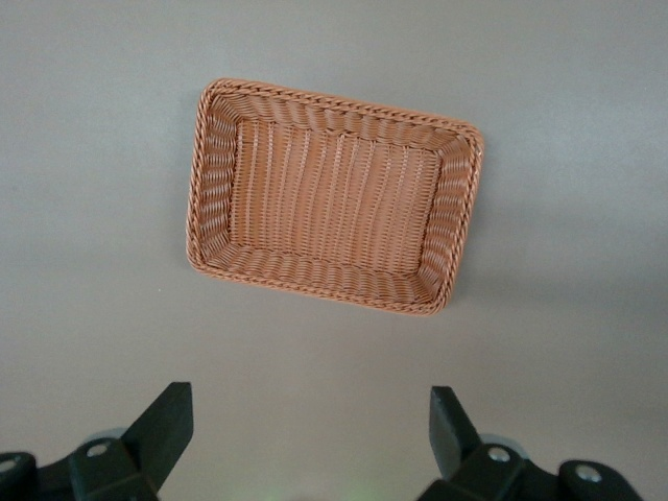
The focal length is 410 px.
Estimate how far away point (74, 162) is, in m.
0.560
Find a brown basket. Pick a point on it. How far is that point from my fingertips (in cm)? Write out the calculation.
Where the fingertips would meet: pixel (311, 407), depth ≈ 16.4 cm
Brown basket: pixel (330, 197), depth ≈ 55.2 cm
Ahead = object depth − fingertip depth = 55.2 − 16.4 = 38.8 cm
Right of the fingertips ≈ 0.1 cm
Down from the fingertips ≈ -14.0 cm
Straight-line distance = √(ahead² + right² + down²) = √(38.8² + 0.1² + (-14.0)²) = 41.2 cm
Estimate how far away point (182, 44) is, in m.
0.521
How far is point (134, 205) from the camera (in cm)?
56.9
